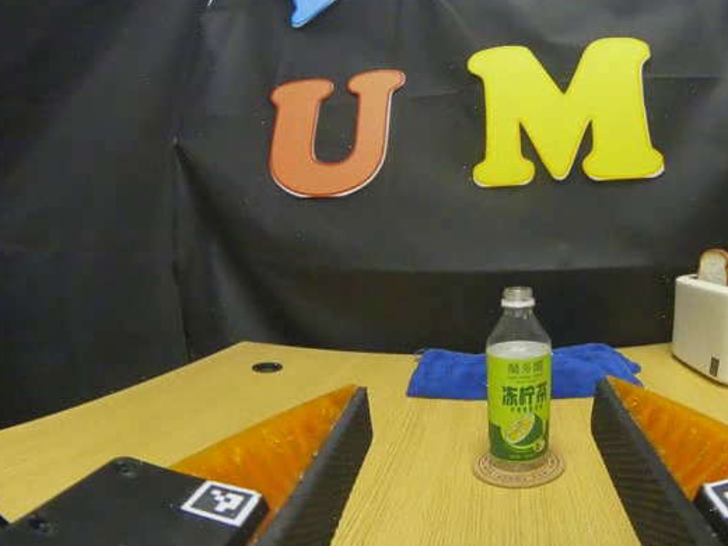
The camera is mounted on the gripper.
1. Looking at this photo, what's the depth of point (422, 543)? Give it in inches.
Maybe 11.3in.
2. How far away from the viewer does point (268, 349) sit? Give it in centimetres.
Point (268, 349) sits about 84.9cm away.
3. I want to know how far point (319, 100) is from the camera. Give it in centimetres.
84.9cm.
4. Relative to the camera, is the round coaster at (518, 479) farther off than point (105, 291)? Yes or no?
no
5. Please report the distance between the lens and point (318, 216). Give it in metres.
That's 0.852m.
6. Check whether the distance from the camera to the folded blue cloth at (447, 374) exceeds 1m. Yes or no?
no
